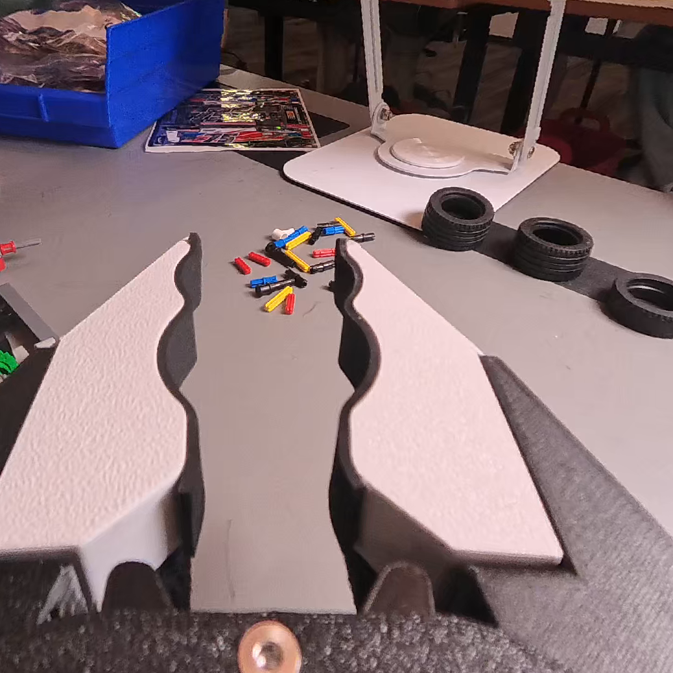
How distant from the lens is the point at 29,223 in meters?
0.33

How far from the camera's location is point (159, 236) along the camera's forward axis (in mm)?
336

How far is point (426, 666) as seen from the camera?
0.176 ft

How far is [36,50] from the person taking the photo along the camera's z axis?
0.45m

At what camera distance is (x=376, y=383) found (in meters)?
0.09
